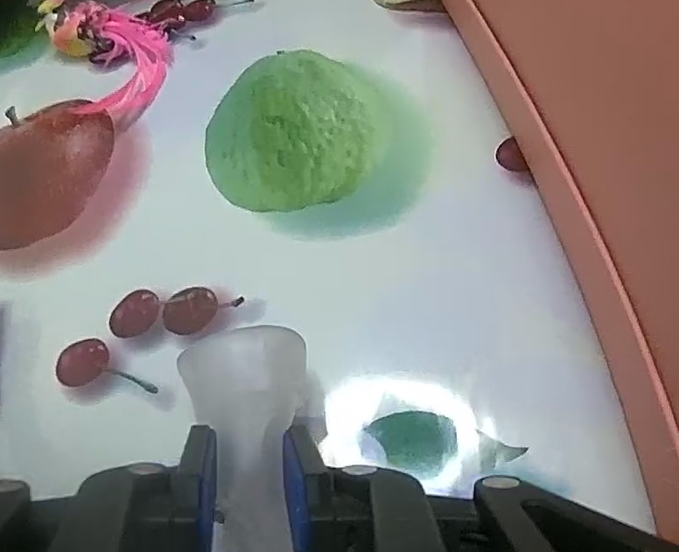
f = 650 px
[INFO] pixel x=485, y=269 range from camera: 218mm
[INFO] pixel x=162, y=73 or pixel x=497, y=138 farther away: pixel x=162, y=73
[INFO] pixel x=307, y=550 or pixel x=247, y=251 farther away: pixel x=247, y=251
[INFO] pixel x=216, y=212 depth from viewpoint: 244mm
